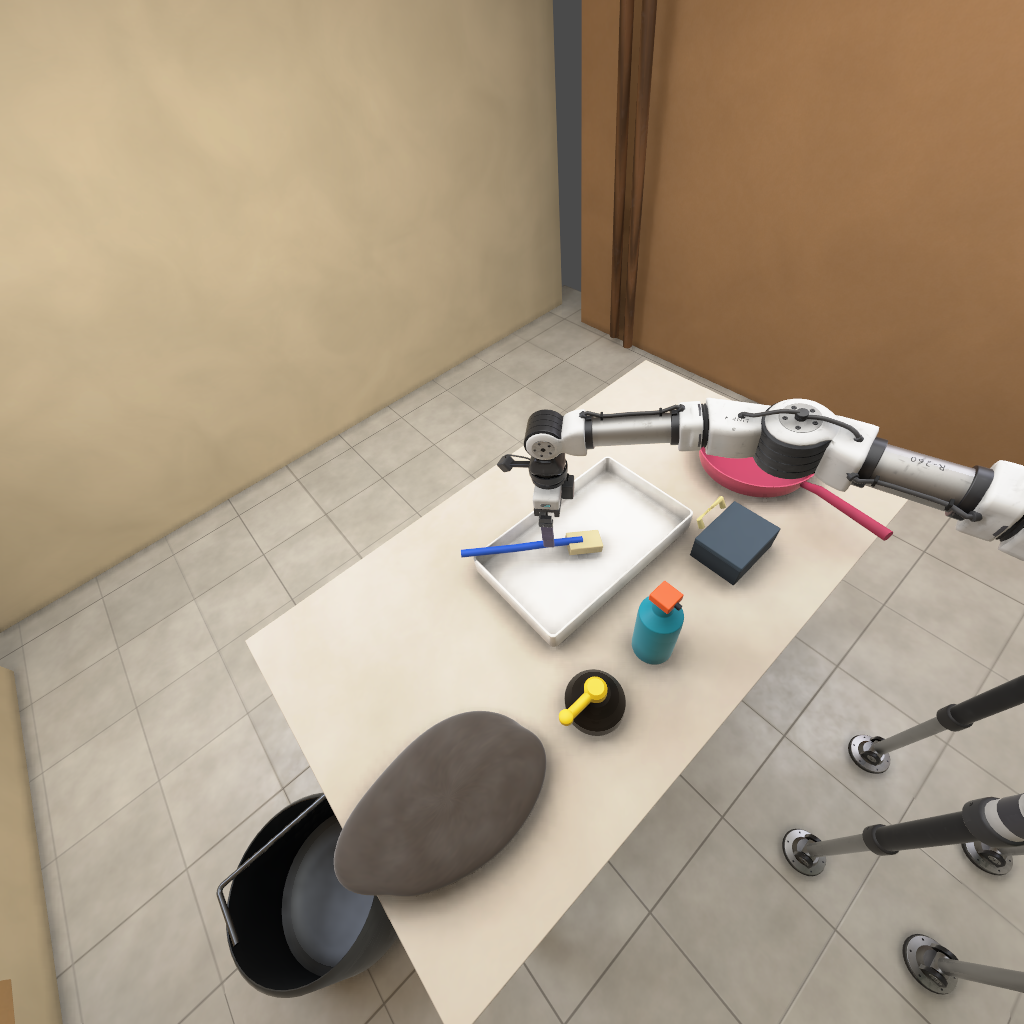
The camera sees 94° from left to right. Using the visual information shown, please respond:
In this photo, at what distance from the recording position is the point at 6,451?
1.624 metres

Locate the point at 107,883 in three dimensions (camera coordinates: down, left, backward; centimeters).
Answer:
(105.1, 114.4, -134.4)

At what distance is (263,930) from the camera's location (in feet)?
3.736

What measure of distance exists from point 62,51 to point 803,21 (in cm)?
205.9

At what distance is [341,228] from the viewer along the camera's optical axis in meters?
1.930

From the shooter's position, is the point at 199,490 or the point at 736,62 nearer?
the point at 736,62

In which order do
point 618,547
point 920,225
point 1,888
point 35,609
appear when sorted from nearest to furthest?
point 618,547, point 1,888, point 920,225, point 35,609

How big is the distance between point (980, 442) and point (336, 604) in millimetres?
2160

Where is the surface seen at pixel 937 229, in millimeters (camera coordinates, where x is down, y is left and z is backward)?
(-852, -1284, -1434)

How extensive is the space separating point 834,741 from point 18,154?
2797 millimetres

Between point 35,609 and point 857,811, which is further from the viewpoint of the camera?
point 35,609

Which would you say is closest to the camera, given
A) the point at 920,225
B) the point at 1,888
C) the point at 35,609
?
the point at 1,888

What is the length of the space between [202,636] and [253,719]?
1.447 ft

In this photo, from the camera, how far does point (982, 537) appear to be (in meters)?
0.572

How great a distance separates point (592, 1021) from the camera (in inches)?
42.25

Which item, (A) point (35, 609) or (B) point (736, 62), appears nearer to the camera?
(B) point (736, 62)

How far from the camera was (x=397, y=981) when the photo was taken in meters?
1.151

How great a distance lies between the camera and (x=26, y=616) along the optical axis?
195.3cm

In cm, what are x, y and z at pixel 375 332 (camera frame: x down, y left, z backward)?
(-86.1, 65.4, -227.8)

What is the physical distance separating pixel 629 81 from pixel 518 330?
1275 millimetres

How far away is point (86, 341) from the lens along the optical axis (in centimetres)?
160.4

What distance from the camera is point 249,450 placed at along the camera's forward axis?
86.17 inches

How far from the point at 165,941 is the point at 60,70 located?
232.5 centimetres
